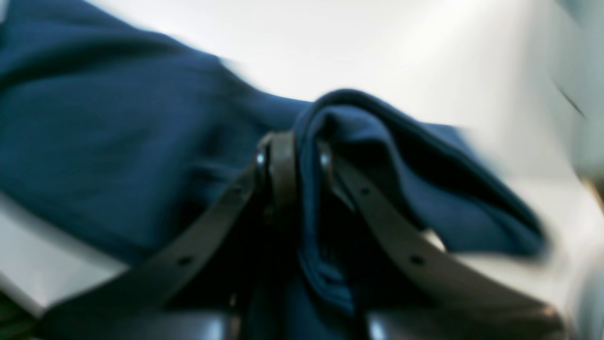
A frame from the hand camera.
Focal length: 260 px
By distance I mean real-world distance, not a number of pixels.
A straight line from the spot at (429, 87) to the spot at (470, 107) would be 0.05 meters long.
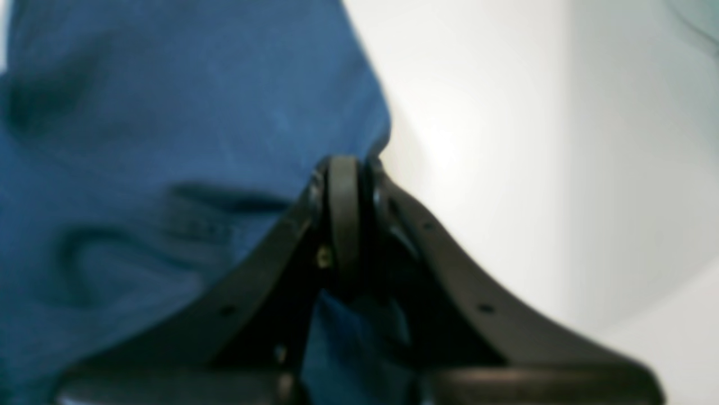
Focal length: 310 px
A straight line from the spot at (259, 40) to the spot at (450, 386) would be 0.15 meters long.
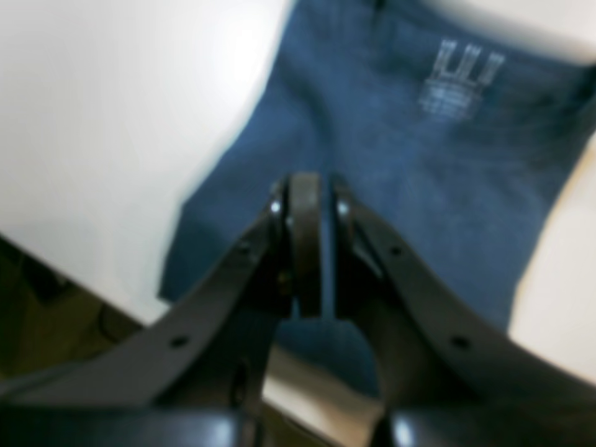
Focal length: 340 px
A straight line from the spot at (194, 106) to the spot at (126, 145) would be 0.05 meters long.
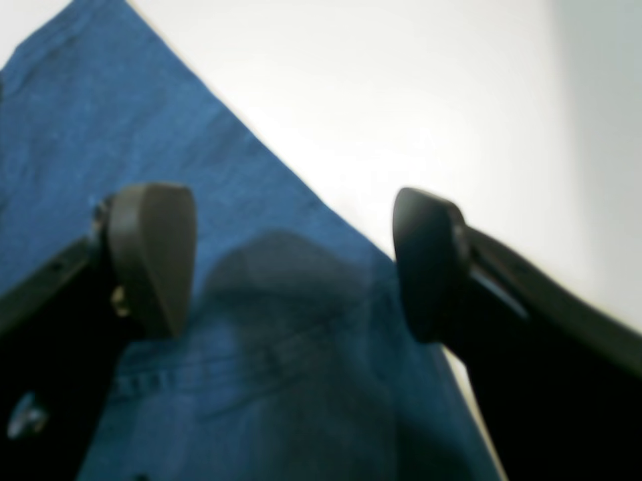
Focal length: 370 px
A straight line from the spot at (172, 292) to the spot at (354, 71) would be 0.11 meters long.
